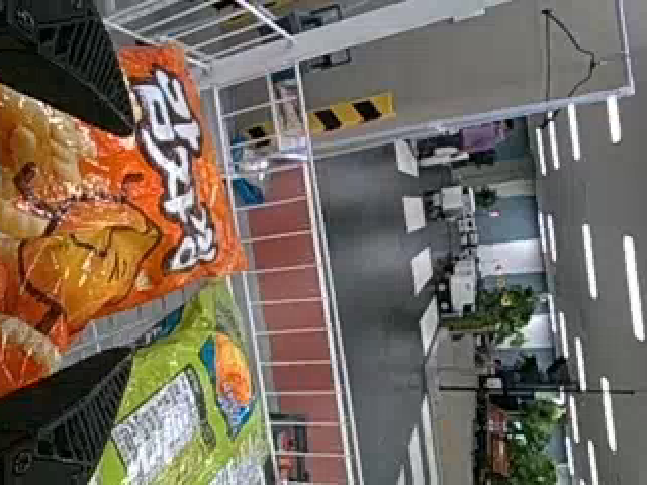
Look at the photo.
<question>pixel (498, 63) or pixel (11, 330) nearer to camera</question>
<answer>pixel (11, 330)</answer>
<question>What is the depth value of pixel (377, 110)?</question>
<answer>2.01 m</answer>
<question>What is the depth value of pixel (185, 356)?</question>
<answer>0.26 m</answer>
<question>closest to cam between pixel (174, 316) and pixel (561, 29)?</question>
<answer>pixel (174, 316)</answer>
